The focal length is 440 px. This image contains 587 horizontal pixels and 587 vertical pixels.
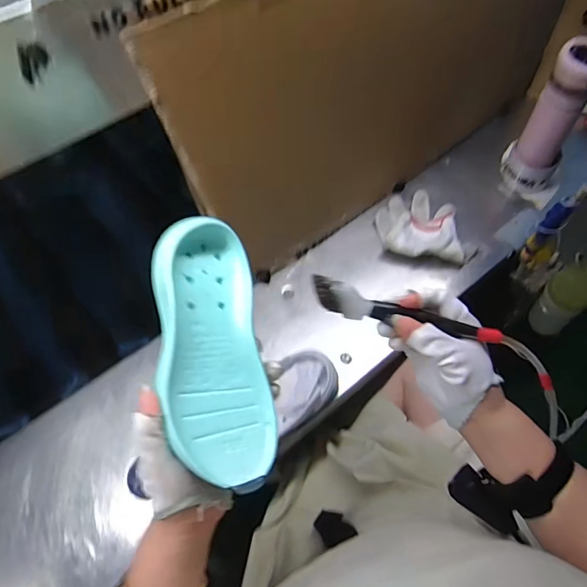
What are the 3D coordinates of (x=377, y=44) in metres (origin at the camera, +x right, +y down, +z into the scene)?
(0.121, -0.338, 0.602)

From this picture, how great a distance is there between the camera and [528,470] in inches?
12.94

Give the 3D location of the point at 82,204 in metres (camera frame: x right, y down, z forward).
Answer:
(-0.353, -0.150, 0.829)

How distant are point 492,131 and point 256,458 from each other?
76.4 cm

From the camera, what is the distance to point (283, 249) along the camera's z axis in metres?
0.670

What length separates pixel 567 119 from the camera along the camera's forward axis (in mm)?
580

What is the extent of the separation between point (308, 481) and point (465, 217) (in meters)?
0.494

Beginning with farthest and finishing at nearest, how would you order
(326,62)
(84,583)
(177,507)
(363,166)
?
(363,166) > (326,62) > (84,583) > (177,507)

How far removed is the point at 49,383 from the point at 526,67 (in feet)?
3.010

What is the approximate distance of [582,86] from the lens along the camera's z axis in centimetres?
53.0

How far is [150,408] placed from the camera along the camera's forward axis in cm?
32.8

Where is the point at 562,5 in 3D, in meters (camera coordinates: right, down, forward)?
(0.422, -0.448, 0.645)

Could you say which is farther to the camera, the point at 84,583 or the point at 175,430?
the point at 84,583

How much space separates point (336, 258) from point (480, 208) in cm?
28.7

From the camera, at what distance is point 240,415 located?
0.360m

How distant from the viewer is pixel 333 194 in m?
0.674

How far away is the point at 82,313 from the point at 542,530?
67.6 cm

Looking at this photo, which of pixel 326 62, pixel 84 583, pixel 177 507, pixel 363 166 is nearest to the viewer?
pixel 177 507

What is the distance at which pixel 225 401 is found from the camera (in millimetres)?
359

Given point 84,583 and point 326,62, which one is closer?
point 84,583

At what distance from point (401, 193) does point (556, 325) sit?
34.6 cm

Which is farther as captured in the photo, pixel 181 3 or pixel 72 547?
pixel 72 547

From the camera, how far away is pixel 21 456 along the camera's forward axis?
23.33 inches
